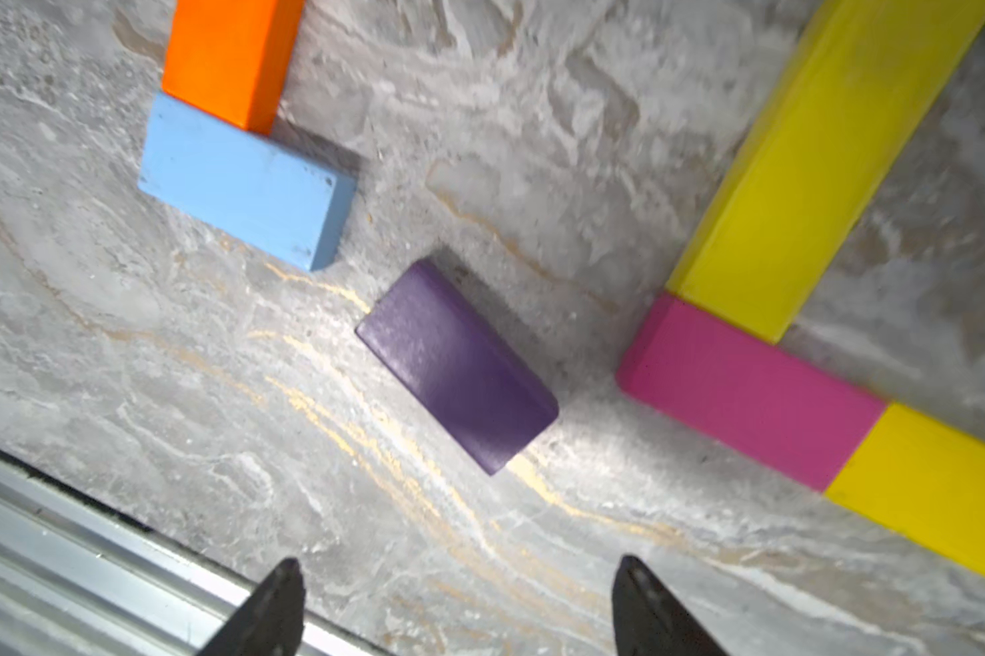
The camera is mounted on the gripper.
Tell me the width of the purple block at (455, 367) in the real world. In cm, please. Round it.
3 cm or so.
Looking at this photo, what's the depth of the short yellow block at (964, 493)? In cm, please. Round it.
About 12 cm.
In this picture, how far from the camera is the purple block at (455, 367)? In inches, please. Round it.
Close to 5 in.
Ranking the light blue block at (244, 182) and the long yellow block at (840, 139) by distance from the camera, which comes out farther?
I'd go with the light blue block.
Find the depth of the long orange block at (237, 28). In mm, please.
Estimated at 123 mm.
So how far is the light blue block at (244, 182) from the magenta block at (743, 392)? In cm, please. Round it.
About 15 cm.
